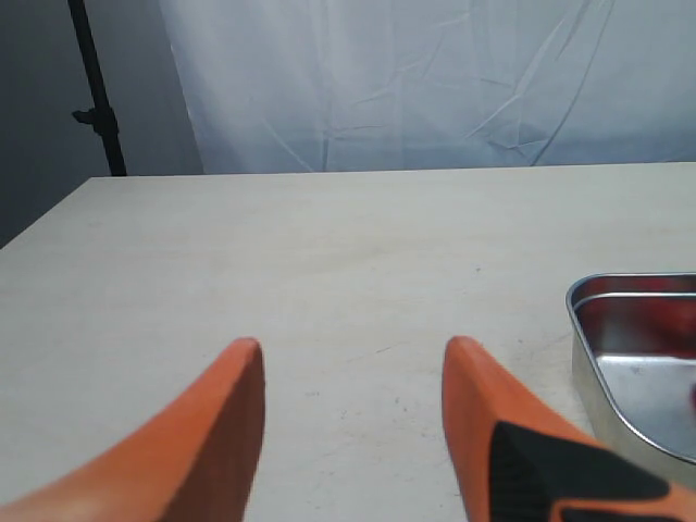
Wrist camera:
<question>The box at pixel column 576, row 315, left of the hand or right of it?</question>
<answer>Right.</answer>
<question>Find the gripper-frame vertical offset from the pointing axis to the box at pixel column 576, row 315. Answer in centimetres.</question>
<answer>10.4 centimetres down.</answer>
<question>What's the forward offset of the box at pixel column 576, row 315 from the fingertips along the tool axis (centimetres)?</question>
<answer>21.9 centimetres.</answer>
